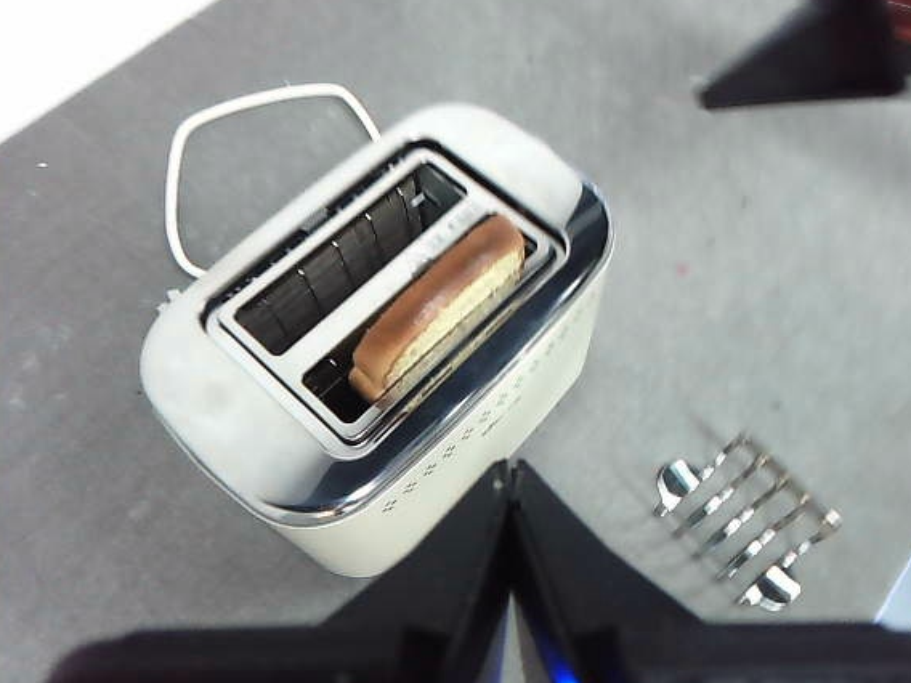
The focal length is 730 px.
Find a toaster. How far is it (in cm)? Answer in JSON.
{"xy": [246, 356], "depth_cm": 35.8}
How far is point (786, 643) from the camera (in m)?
0.055
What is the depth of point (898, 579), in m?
0.496
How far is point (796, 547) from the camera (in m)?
0.500
